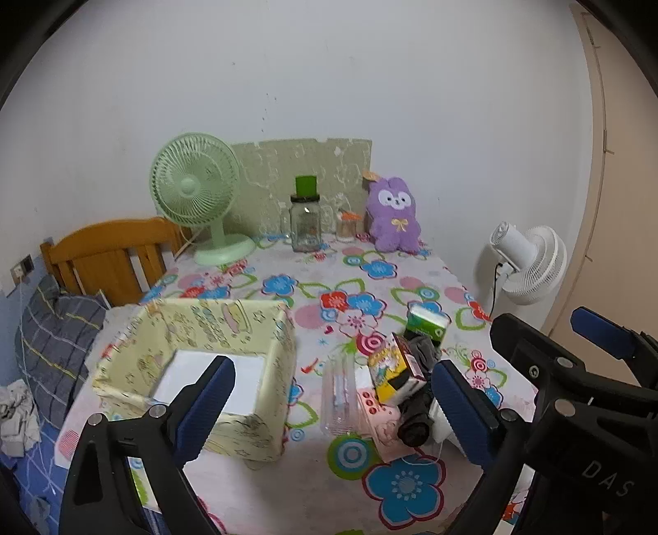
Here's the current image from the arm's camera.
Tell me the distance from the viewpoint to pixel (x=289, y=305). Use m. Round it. 0.44 m
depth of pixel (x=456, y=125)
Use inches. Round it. 23 in
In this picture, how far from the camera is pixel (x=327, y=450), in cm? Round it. 22 cm
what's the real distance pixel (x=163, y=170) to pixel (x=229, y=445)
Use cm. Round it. 52 cm
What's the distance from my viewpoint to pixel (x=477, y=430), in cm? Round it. 7 cm
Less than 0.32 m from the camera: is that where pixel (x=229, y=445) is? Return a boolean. true
